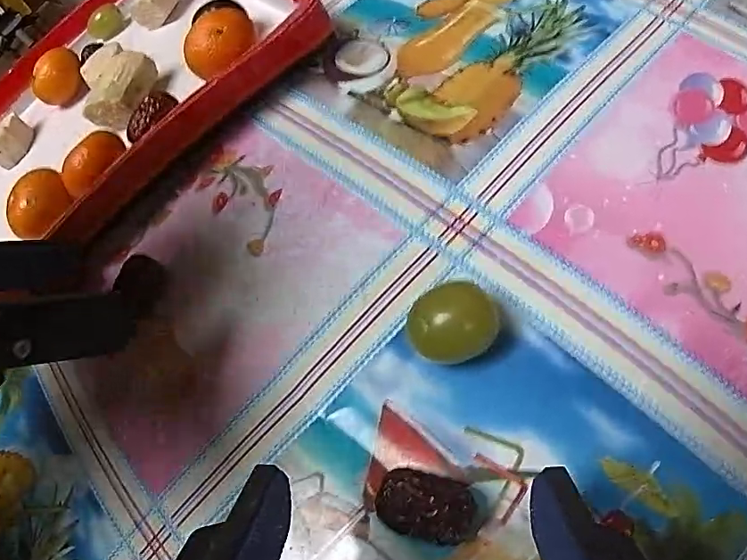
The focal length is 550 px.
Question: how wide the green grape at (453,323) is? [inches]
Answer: It measures about 1.0 inches.

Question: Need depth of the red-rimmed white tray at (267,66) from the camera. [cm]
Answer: Its depth is about 21.1 centimetres.

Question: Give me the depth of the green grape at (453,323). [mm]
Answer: Roughly 149 millimetres.

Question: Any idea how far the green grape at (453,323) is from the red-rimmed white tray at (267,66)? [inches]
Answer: About 5.8 inches, straight-line.

